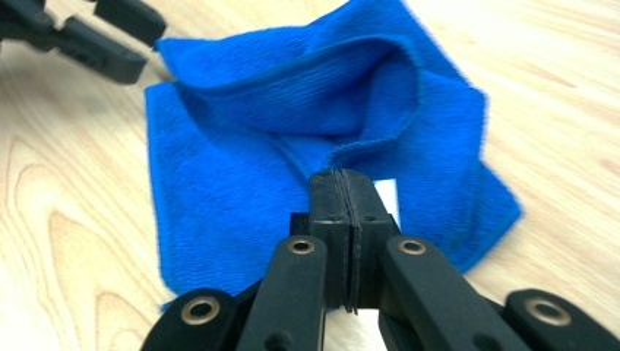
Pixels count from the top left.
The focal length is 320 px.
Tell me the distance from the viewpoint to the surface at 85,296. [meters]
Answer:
Close to 0.133 m.
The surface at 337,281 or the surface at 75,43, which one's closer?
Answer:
The surface at 337,281 is closer to the camera.
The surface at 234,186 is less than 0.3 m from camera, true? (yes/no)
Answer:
yes
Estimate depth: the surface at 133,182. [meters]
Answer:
The camera is 0.168 m from the surface at 133,182.
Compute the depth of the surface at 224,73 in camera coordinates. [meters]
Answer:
Approximately 0.178 m.
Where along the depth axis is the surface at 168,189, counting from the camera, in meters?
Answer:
Depth: 0.157 m.
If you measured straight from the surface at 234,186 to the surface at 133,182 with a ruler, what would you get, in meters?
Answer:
Roughly 0.056 m.
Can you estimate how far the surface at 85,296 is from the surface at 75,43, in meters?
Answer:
approx 0.132 m
